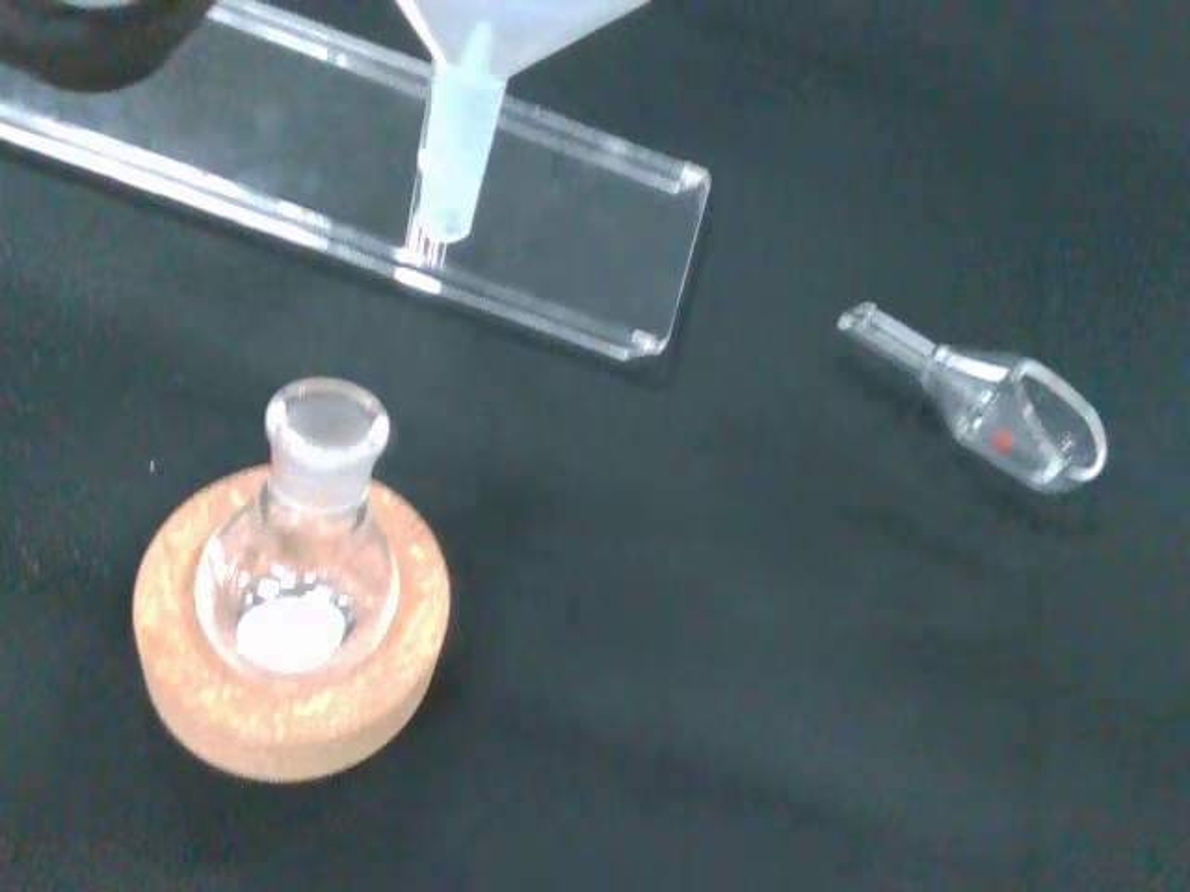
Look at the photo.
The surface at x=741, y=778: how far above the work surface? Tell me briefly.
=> Measured up from the work surface, the surface at x=741, y=778 is at 0 centimetres.
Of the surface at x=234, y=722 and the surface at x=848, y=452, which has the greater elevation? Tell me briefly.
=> Of the surface at x=234, y=722 and the surface at x=848, y=452, the surface at x=234, y=722 is higher.
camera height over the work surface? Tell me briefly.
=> The camera is 31 centimetres above the work surface.
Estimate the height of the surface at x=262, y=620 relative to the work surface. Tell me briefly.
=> Relative to the work surface, the height of the surface at x=262, y=620 is 4 centimetres.
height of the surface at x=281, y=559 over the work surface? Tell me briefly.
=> The surface at x=281, y=559 is 5 centimetres above the work surface.
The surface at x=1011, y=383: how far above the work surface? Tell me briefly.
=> Measured up from the work surface, the surface at x=1011, y=383 is at 3 centimetres.
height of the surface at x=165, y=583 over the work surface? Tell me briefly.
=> Relative to the work surface, the height of the surface at x=165, y=583 is 3 centimetres.
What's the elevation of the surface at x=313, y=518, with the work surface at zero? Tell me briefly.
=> Relative to the work surface, the height of the surface at x=313, y=518 is 7 centimetres.
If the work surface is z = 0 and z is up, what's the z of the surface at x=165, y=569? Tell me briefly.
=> Measured up from the work surface, the surface at x=165, y=569 is at 3 centimetres.
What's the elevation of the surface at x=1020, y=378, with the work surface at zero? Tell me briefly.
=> The surface at x=1020, y=378 is 3 centimetres above the work surface.
